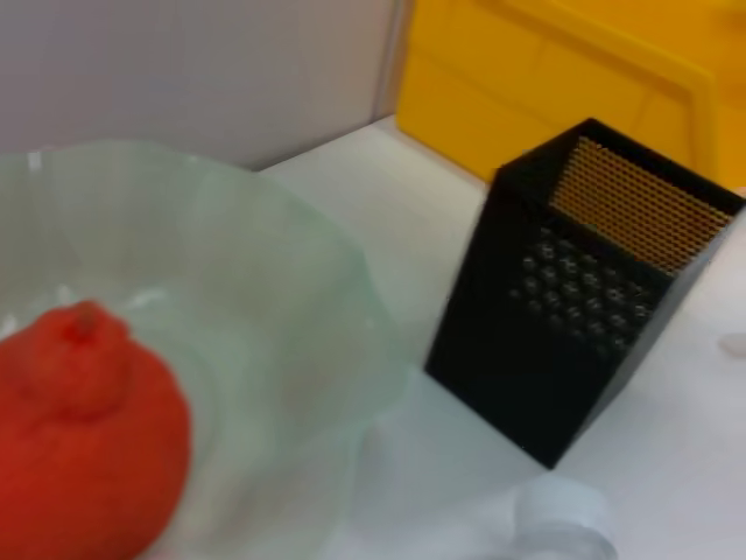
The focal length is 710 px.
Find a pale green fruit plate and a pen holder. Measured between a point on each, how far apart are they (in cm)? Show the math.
Pale green fruit plate: pixel (293, 303), depth: about 30.3 cm
Pen holder: pixel (583, 293), depth: about 24.6 cm
Difference across the image: about 10.6 cm
Depth difference = 30.3 - 24.6 = 5.7 cm
Total distance = sqrt(difference across the image^2 + depth difference^2) = sqrt(10.6^2 + 5.7^2) = 12.0 cm
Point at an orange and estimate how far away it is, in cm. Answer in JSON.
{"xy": [82, 433], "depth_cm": 20.2}
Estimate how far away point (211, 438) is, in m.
0.278
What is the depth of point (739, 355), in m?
0.364
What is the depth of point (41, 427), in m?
0.198
